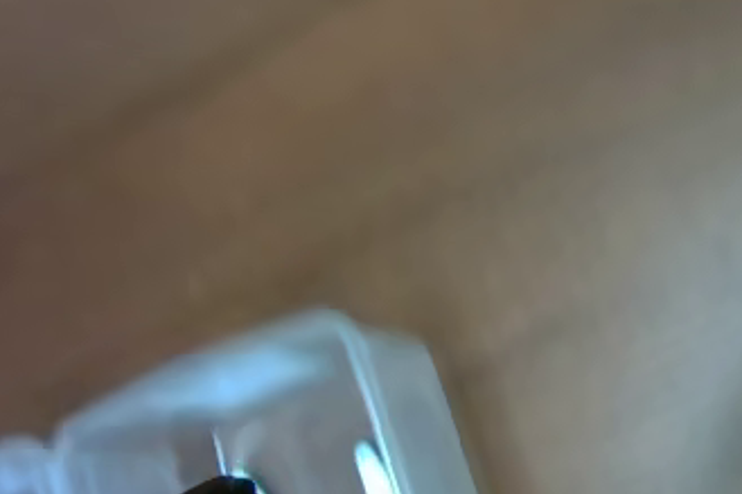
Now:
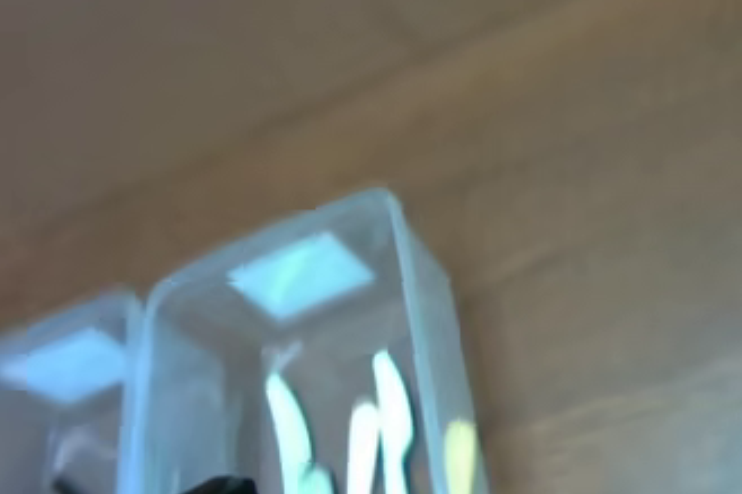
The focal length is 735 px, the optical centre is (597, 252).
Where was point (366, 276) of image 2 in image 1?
[325, 359]
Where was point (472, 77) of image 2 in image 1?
[410, 32]
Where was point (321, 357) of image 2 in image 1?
[289, 444]
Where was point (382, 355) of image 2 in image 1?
[364, 449]
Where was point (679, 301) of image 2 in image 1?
[723, 389]
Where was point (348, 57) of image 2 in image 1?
[232, 10]
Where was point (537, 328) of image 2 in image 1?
[549, 417]
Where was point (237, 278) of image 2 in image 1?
[163, 403]
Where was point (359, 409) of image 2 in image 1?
out of view
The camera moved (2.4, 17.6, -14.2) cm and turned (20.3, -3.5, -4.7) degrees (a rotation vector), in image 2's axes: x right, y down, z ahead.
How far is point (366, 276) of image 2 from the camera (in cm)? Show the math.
In image 1: (325, 359)
Lens distortion: small
Without the rotation = (325, 359) rotated by (-20.3, 3.5, 4.7) degrees = (327, 621)
Parallax in y = 621 - 276 = 345 px
Pixels from centre = 621 - 252 = 369 px
Depth = (focal length · move down - pixels from centre · move ahead) / parallax = (735 · 17.6 - 369 · (-14.2)) / 345 = (12936 - (-5239.8)) / 345 = 18175.8 / 345 = 52.7 cm
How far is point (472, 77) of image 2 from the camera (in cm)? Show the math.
In image 1: (410, 32)
Lens distortion: small
Without the rotation = (410, 32) rotated by (-20.3, 3.5, 4.7) degrees = (472, 288)
Parallax in y = 288 - 77 = 211 px
Pixels from centre = 288 - 252 = 36 px
Depth = (focal length · move down - pixels from centre · move ahead) / parallax = (735 · 17.6 - 36 · (-14.2)) / 211 = (12936 - (-511.2)) / 211 = 13447.2 / 211 = 63.7 cm
